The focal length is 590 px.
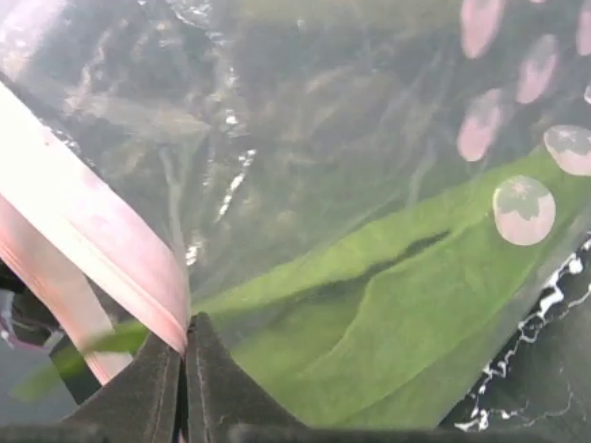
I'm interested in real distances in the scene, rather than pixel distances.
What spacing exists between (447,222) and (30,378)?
0.45 metres

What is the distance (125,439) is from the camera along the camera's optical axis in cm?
7.0

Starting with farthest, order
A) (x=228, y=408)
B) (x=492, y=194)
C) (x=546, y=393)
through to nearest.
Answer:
1. (x=546, y=393)
2. (x=492, y=194)
3. (x=228, y=408)

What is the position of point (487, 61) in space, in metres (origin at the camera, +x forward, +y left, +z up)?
(0.236, -0.070, 0.059)

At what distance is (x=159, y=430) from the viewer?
0.07m

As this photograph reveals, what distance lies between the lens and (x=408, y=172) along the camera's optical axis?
220mm

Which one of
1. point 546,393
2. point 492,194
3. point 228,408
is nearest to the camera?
point 228,408

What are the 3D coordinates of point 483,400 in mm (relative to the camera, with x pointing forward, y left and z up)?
(366, -109, -106)

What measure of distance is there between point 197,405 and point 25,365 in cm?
51.8

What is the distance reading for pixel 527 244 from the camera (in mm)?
241

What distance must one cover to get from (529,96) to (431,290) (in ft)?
0.28

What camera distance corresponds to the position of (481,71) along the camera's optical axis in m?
0.24

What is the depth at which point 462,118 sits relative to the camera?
0.23 m

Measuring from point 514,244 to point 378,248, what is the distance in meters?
0.06

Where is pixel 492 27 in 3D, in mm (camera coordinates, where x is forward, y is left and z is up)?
(235, -71, 71)

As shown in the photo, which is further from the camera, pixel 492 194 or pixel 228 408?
pixel 492 194

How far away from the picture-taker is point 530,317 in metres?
0.37

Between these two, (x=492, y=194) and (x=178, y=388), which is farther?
(x=492, y=194)

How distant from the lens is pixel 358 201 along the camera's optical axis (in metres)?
0.21

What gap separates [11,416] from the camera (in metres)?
0.52

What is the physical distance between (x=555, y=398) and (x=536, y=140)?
17.6cm

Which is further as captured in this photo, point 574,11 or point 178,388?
point 574,11
